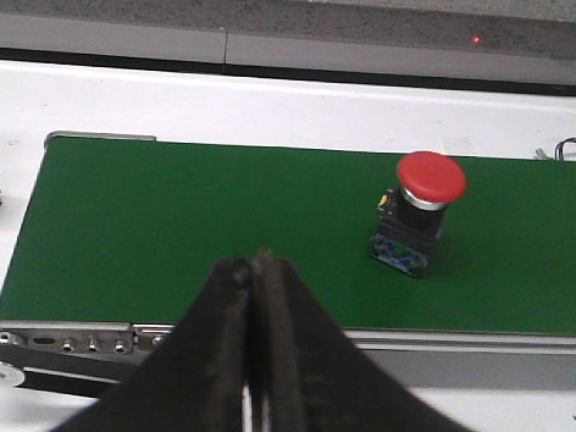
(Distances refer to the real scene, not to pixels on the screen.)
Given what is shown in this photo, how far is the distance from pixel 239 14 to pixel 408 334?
0.334 m

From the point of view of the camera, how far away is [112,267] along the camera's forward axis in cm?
36.0

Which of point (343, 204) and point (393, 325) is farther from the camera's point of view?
point (343, 204)

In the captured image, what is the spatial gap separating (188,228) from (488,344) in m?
0.196

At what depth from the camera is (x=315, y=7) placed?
0.542 m

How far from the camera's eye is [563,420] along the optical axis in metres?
0.421

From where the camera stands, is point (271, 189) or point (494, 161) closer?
point (271, 189)

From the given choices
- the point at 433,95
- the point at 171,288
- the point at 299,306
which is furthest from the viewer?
the point at 433,95

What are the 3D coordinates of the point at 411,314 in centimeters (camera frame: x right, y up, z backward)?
(7.3, -5.8, -37.0)

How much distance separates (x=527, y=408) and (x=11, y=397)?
1.086 feet

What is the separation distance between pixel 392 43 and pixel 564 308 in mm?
304

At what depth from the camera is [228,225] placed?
0.393m

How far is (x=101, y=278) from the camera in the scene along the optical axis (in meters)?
0.354

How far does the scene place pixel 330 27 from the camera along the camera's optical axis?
0.561 m

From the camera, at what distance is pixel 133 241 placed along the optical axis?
0.374 metres

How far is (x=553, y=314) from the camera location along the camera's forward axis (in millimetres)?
385

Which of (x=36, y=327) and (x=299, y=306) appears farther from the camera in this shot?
(x=36, y=327)

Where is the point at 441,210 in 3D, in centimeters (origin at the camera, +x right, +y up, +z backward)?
(8.8, 0.4, -35.4)

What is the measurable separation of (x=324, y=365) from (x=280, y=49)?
0.545 metres

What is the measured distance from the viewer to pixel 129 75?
22.81 inches

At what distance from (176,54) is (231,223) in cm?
26.7

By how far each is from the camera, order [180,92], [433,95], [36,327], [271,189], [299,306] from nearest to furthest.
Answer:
[299,306]
[36,327]
[271,189]
[180,92]
[433,95]

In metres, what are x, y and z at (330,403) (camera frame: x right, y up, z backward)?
(0.005, -0.020, -0.069)
